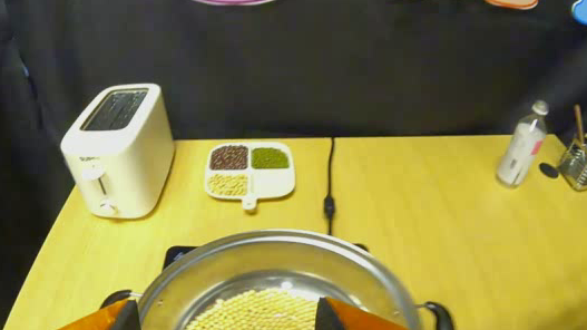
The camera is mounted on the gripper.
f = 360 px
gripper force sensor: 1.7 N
Please tell me the depth of the spot at pixel x=217, y=10 as seen from the camera. [mm] Just the number.
Answer:
547
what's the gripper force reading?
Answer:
1.7 N
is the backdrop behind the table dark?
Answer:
Yes, it's a dark backdrop.
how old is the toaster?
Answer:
can't tell from the photo
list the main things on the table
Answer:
toaster, divided dish, metal pot, bottle, mesh holder, black cable
